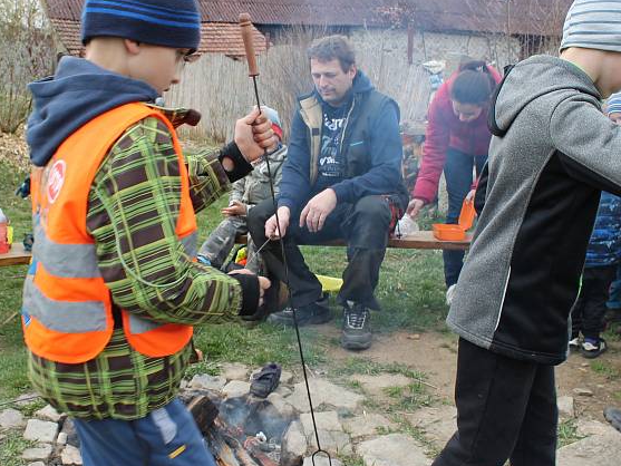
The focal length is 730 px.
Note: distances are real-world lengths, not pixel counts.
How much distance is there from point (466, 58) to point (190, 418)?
266 inches

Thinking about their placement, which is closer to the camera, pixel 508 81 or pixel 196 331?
pixel 508 81

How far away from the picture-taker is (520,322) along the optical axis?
218 centimetres

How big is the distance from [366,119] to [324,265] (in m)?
1.87

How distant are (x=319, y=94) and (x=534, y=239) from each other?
9.97ft

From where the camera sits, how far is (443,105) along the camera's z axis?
5.73 m

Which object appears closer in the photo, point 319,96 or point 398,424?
point 398,424

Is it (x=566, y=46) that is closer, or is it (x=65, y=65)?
(x=65, y=65)

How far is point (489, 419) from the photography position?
88.1 inches

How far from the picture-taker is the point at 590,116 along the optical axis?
1985 mm

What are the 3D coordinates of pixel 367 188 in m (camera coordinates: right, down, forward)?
(0.37, -0.29, 4.85)

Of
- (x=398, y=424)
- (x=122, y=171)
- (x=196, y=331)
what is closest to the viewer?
(x=122, y=171)

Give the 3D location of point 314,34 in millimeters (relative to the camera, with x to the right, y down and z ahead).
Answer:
(69, -3208, 11684)

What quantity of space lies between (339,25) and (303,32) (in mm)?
3529

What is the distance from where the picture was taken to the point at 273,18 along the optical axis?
1953 centimetres

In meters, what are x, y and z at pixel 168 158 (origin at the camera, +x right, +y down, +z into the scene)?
(-0.34, -0.18, 1.73)

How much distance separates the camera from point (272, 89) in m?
11.2

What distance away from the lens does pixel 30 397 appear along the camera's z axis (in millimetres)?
3792

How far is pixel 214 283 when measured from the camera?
5.92ft

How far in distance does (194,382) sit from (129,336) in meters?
2.28

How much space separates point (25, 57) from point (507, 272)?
10469 millimetres

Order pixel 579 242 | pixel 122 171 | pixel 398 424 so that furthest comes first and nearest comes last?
pixel 398 424 > pixel 579 242 > pixel 122 171

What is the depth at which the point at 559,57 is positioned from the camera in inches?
86.6
